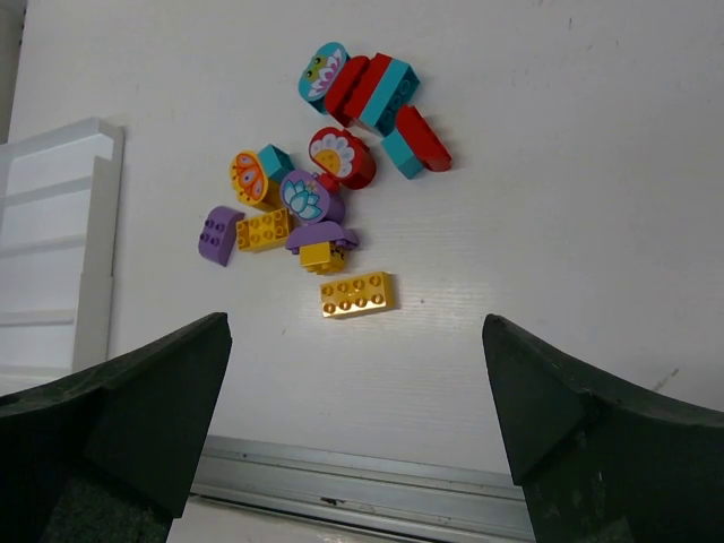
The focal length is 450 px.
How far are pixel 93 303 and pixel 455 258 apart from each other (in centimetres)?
43.5

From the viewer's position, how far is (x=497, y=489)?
1.162 ft

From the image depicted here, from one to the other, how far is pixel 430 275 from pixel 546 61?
0.680ft

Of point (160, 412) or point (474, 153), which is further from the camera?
point (474, 153)

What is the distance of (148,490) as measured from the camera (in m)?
0.097

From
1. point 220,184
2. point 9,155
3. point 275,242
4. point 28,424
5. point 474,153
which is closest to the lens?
point 28,424

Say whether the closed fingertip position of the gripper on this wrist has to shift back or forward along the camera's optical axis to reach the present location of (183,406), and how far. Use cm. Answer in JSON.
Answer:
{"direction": "back", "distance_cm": 3.4}

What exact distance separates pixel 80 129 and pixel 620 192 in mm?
651

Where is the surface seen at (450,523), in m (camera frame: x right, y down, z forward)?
(0.065, 0.211, 0.365)

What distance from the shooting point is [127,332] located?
0.535 m

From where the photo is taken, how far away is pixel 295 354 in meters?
0.436

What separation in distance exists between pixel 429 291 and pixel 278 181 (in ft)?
0.625

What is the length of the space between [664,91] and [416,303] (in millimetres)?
255

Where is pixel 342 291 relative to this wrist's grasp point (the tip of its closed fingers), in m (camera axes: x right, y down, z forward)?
(-0.021, 0.001, 0.249)

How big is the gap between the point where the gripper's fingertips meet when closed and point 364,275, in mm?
246

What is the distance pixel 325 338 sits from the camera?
425 mm

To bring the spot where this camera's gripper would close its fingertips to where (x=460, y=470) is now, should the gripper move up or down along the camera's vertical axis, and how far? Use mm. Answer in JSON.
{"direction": "down", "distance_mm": 147}

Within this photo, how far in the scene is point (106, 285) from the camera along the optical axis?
547 millimetres

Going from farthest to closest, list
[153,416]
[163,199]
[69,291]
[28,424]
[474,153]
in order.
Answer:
1. [69,291]
2. [163,199]
3. [474,153]
4. [153,416]
5. [28,424]

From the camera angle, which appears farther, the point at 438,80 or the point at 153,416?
the point at 438,80

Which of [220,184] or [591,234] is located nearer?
[591,234]

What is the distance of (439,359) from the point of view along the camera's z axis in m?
0.378

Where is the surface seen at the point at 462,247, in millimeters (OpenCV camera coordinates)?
(78, -18, 383)

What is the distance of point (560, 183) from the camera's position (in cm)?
35.7

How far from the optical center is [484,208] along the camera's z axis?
380 mm

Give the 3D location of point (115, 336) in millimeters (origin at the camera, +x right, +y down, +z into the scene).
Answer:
(-315, 84, 542)

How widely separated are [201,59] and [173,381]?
0.548 m
